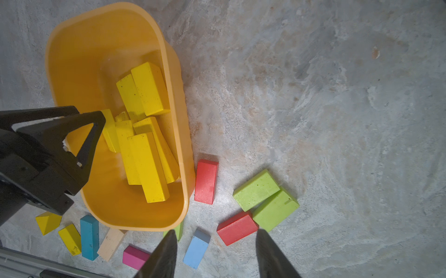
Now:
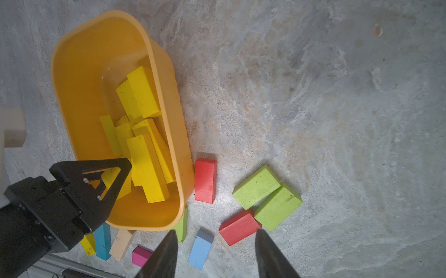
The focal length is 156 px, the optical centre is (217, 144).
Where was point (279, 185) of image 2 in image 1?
[278, 188]
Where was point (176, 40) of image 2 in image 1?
[185, 39]
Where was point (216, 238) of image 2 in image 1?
[212, 238]
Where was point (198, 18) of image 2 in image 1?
[209, 19]
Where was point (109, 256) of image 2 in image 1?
[97, 255]
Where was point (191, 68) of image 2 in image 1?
[198, 68]
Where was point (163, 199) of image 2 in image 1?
[163, 199]
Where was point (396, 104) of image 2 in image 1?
[386, 120]
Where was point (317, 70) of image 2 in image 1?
[320, 83]
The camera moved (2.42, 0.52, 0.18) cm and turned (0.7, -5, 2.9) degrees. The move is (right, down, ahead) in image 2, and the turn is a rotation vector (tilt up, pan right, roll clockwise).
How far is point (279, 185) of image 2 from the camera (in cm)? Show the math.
Match in image 1: (278, 188)
Lens distortion: small
With the camera's turn undone = (278, 188) rotated by (-0.7, 5, -2.9) degrees = (297, 188)
Parallax in x = 297 - 279 = 18 px
Pixels from centre = 297 - 217 = 80 px
Depth = (focal length * move right - pixels from centre * move ahead) / parallax = (156 * 2.42 - 80 * 0.18) / 18 = (377.52 - 14.4) / 18 = 363.12 / 18 = 20.2 cm
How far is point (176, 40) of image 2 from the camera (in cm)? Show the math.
Match in image 1: (185, 39)
Lens distortion: small, but non-square pixels can throw off triangulation
Estimated depth ~ 21.6 cm
